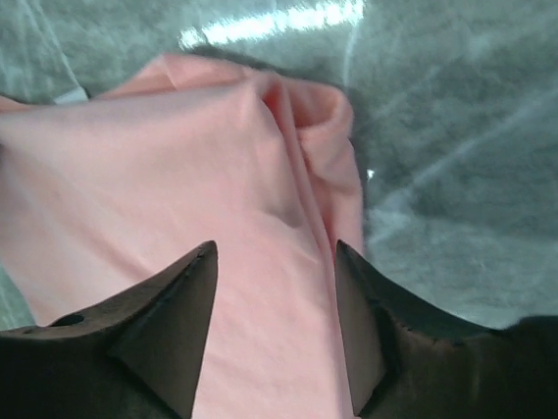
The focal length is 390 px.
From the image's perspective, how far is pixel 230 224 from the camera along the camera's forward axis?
0.565 feet

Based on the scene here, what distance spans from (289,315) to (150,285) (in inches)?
3.77

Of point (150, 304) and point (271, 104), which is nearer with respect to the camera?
point (150, 304)

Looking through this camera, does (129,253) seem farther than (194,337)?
Yes

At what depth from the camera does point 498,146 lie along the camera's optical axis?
133mm

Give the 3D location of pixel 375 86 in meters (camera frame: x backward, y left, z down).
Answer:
(-0.140, -0.036, -0.045)

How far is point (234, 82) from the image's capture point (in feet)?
0.464

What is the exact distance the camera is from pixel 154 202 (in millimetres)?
183

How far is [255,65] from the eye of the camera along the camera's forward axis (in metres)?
0.155

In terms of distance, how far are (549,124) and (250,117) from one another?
10.0 centimetres

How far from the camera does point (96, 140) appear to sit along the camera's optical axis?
0.560 feet

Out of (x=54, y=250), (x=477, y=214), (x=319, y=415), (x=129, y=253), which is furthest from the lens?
(x=54, y=250)

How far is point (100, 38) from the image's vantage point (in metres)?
0.180

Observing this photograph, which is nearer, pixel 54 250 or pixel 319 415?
pixel 319 415

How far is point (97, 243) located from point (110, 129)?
0.084 metres

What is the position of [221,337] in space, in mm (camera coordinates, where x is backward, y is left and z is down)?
(-208, 31, 68)

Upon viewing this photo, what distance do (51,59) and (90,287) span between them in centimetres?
13.2

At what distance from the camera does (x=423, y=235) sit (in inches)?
6.34

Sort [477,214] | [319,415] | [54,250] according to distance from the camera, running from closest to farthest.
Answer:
[477,214] → [319,415] → [54,250]

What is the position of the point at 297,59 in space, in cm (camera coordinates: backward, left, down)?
(-14.7, -0.7, -5.8)

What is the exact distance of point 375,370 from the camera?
0.080m

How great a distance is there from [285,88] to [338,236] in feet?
0.211

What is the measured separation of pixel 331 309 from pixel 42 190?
17.5cm
